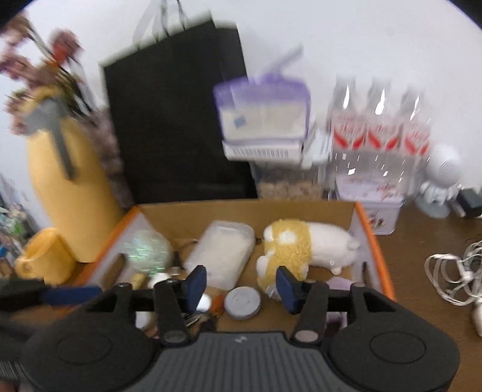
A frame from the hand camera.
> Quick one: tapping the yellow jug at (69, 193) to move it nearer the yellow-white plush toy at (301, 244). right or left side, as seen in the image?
Left.
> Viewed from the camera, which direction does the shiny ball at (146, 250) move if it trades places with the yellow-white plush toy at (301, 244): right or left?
Right.
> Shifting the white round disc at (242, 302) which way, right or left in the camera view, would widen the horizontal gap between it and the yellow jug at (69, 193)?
Right.
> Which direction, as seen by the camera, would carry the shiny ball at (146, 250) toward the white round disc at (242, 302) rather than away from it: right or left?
Right.
